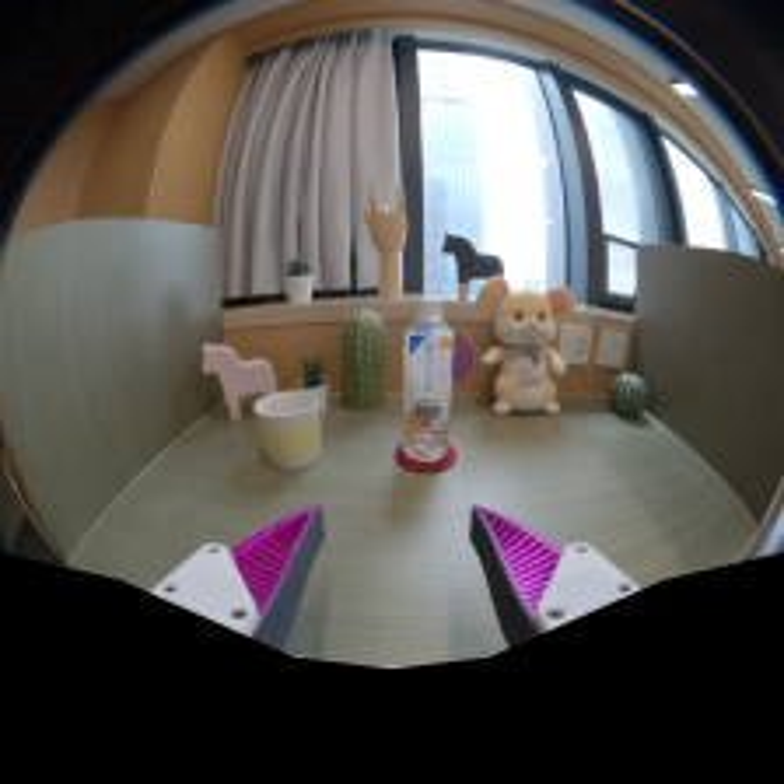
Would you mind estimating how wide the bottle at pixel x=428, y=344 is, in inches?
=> 2 in
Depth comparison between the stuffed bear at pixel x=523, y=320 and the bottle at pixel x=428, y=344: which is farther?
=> the stuffed bear
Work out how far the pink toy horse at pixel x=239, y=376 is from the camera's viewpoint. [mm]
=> 522 mm
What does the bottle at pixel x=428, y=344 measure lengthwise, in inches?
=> 8 in
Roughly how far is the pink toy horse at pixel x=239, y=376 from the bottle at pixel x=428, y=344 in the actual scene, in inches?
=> 15 in
